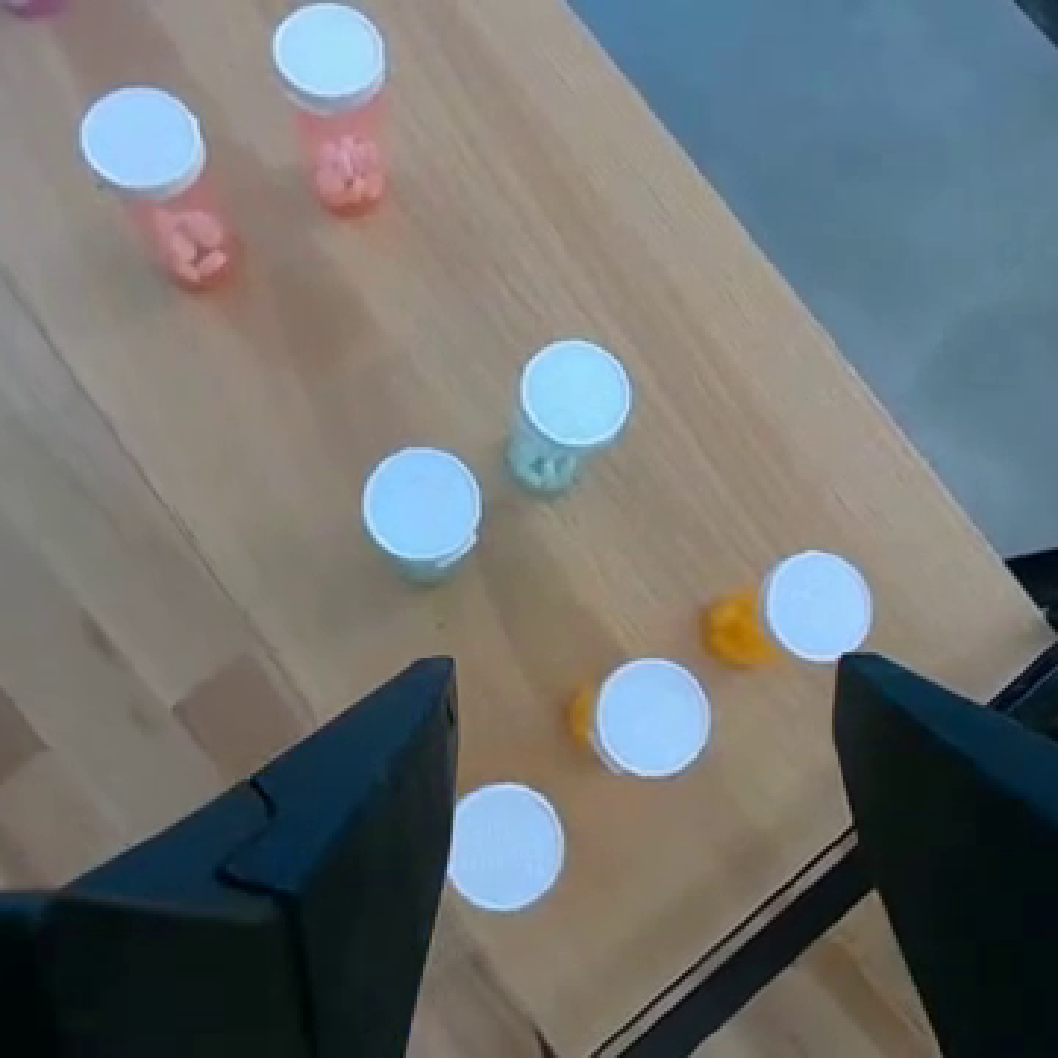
Input: gripper aperture needed for the bottle at column 145, row 148? Measure in cm. No need to be exact. Format: JSON
Output: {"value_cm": 2}
Input: Estimate how far the white cap at column 509, row 836 lies from the bottle at column 145, row 148 in the physical scene. Measure in cm. No need to be exact. Format: JSON
Output: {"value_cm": 18}
